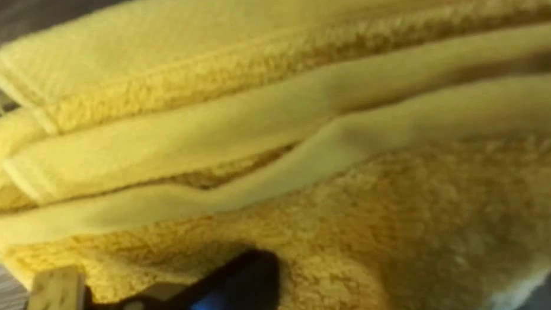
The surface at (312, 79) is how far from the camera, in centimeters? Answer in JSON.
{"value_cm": 10.9}
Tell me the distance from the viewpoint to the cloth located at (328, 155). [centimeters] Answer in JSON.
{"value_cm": 11.7}
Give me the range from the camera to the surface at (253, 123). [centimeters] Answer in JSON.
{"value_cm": 11.5}
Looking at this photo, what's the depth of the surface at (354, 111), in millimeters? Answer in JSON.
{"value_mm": 113}
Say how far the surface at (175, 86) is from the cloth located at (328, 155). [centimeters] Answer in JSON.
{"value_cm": 4.4}
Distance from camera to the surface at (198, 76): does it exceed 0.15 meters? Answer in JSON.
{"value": false}
